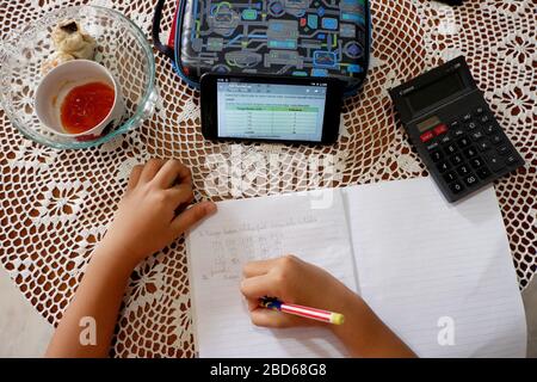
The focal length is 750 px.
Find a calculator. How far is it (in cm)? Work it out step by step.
Location: (455, 130)
Endpoints: (420, 75), (487, 184)
Apparent span = sqrt((487 - 420)^2 + (184 - 75)^2) = 128 px
Physical span: about 14.3 cm
Depth = focal length * physical span / apparent span = 750 * 14.3 / 128 = 83.8 cm
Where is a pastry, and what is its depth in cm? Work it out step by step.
Location: (73, 39)
Endpoints: (55, 28), (93, 55)
Apparent span = sqrt((93 - 55)^2 + (55 - 28)^2) = 47 px
Physical span: about 5.3 cm
Depth = focal length * physical span / apparent span = 750 * 5.3 / 47 = 84.6 cm
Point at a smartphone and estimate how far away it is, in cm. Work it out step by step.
Location: (271, 109)
Endpoints: (202, 105), (340, 111)
Apparent span = sqrt((340 - 202)^2 + (111 - 105)^2) = 138 px
Physical span: about 15.5 cm
Depth = focal length * physical span / apparent span = 750 * 15.5 / 138 = 84.2 cm
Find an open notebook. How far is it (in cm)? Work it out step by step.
Location: (374, 262)
Endpoints: (190, 264), (514, 273)
Apparent span = sqrt((514 - 190)^2 + (273 - 264)^2) = 324 px
Physical span: about 35.4 cm
Depth = focal length * physical span / apparent span = 750 * 35.4 / 324 = 81.9 cm
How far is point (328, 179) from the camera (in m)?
0.849
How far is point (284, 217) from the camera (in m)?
0.834
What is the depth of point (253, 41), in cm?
85.3
